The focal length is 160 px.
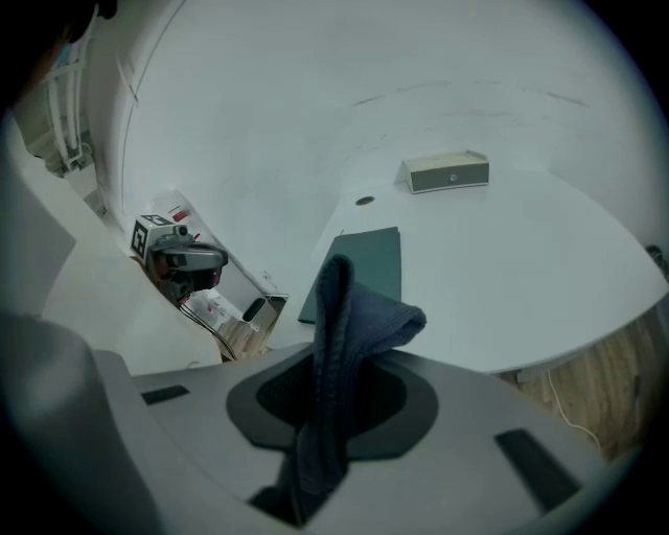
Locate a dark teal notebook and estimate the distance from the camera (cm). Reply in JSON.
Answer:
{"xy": [368, 264], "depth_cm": 25.5}

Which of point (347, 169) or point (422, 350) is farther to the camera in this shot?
point (347, 169)

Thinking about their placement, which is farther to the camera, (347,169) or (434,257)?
(347,169)

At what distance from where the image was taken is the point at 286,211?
71.1cm

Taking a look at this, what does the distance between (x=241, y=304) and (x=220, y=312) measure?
566 millimetres

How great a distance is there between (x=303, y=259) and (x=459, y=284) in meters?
0.825

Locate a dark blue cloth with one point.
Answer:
(350, 315)

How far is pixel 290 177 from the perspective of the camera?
588 mm

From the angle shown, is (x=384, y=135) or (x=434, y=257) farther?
(x=384, y=135)

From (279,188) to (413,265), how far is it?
0.643 m

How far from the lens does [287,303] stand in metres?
0.277

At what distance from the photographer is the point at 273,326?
1183 millimetres

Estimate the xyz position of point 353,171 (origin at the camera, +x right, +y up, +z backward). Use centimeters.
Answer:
(6.7, 34.4, -52.4)

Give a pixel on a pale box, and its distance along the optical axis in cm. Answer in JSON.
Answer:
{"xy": [446, 172], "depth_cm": 33.2}

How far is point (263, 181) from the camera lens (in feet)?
2.038

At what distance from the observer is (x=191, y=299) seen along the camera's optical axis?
1188mm

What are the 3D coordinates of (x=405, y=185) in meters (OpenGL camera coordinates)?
(0.236, 0.273, -0.476)

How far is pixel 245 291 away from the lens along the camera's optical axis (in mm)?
1187

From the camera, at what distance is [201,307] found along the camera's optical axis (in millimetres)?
1254

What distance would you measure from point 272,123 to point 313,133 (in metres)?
0.168
